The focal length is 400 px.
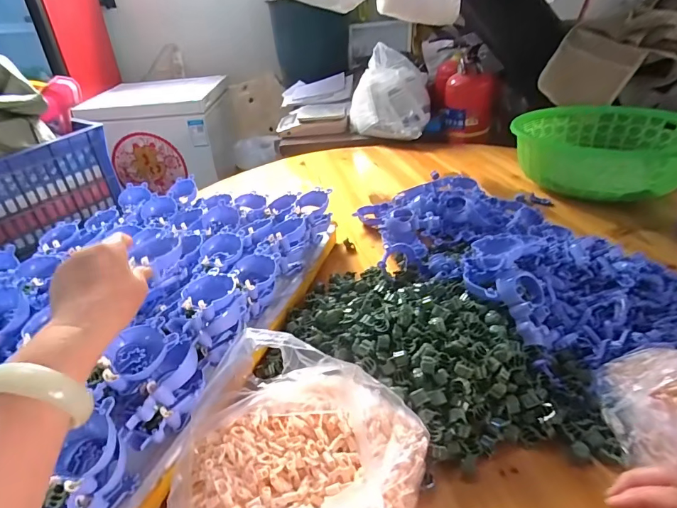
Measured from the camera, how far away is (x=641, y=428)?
386 mm

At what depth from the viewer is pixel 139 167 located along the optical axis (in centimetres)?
174.2

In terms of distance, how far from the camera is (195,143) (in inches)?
65.88

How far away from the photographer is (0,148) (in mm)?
1054

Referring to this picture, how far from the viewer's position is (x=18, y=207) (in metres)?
1.14

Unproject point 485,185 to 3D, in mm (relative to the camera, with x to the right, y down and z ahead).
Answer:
(337, -160, 959)

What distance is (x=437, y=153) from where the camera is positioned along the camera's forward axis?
1169 millimetres

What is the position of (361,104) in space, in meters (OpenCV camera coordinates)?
(0.069, -0.469, 1.268)

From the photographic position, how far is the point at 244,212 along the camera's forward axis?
0.70m

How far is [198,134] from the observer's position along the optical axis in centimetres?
164.4

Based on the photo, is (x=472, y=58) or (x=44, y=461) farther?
(x=472, y=58)

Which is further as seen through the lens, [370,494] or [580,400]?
[580,400]

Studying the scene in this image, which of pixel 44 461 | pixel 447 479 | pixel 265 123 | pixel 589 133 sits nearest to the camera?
pixel 44 461

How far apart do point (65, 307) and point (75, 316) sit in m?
0.02

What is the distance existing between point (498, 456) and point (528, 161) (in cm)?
67.0

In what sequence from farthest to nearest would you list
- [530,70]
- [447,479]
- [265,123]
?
[265,123] → [530,70] → [447,479]

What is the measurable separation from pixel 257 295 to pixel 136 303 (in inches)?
8.39

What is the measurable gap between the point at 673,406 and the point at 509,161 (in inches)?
30.21

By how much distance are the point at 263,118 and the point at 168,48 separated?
24.35 inches

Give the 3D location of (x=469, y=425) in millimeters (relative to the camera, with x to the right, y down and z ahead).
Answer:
(125, 166, 399)

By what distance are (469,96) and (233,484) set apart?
46.18 inches

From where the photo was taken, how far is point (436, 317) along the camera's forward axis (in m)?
0.46

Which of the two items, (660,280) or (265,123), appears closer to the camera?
(660,280)
